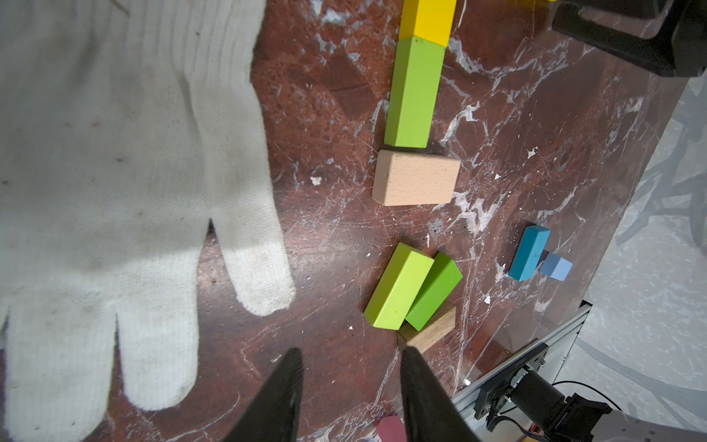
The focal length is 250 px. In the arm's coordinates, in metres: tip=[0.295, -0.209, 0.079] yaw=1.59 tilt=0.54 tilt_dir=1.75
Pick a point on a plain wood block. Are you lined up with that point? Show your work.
Plain wood block: pixel (416, 178)
Where the gripper would land: (295, 271)
Gap right in the picture ≈ 0.076 m
Gap up in the picture ≈ 0.047 m
Picture right, in the arm's axes = (cos(yaw), sin(yaw)) = (cos(1.59), sin(1.59)) = (-0.019, 1.000)
Picture up, in the arm's axes = (-sin(yaw), cos(yaw)) = (-1.000, -0.019)
Move = gap right × picture right + gap up × picture up = 0.076 × (-0.019, 1.000) + 0.047 × (-1.000, -0.019) = (-0.048, 0.075) m
New position = tip + move = (0.295, -0.209) + (-0.048, 0.075) = (0.247, -0.134) m
Length of the move = √((-0.048)² + 0.075²) = 0.089 m
Lined up (within 0.02 m)? 0.089 ≥ 0.02, so no
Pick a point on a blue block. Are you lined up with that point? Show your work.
Blue block: pixel (536, 235)
Where the gripper would land: (295, 271)
Gap right in the picture ≈ 0.263 m
Gap up in the picture ≈ -0.034 m, ignoring height (the point only appears above the landing spot because of the viewpoint)
Picture right, in the arm's axes = (cos(yaw), sin(yaw)) = (cos(1.59), sin(1.59)) = (-0.019, 1.000)
Picture up, in the arm's axes = (-sin(yaw), cos(yaw)) = (-1.000, -0.019)
Move = gap right × picture right + gap up × picture up = 0.263 × (-0.019, 1.000) + (-0.034) × (-1.000, -0.019) = (0.029, 0.264) m
New position = tip + move = (0.295, -0.209) + (0.029, 0.264) = (0.324, 0.055) m
Length of the move = √(0.029² + 0.264²) = 0.266 m
Lined up (within 0.02 m)? 0.266 ≥ 0.02, so no
